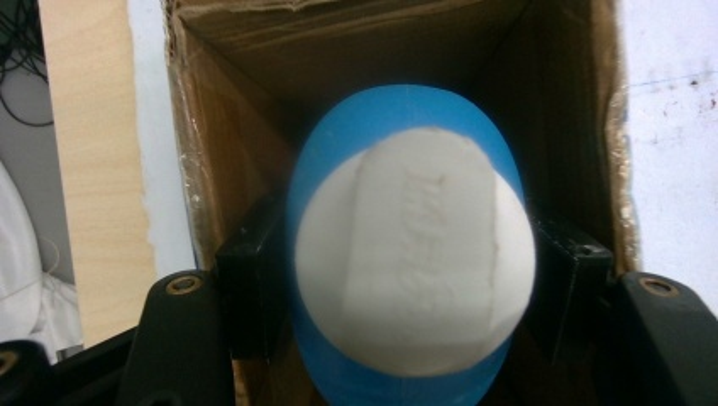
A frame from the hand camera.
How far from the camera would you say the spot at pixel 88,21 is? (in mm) 285 mm
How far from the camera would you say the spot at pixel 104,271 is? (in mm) 289 mm
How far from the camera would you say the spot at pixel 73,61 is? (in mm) 289 mm
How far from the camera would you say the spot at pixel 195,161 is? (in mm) 91 mm
